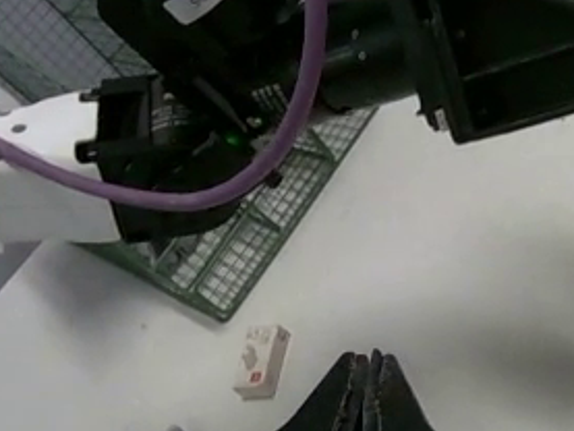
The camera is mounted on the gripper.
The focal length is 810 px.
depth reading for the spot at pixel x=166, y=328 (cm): 73.9
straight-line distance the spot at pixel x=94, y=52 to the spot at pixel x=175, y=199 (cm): 63.0
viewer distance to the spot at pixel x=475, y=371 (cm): 52.5
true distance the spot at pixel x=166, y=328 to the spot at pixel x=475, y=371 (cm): 31.4
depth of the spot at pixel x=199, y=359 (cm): 68.9
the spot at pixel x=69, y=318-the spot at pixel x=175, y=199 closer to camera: spot at pixel x=175, y=199
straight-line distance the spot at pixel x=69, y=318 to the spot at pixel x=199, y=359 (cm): 20.5
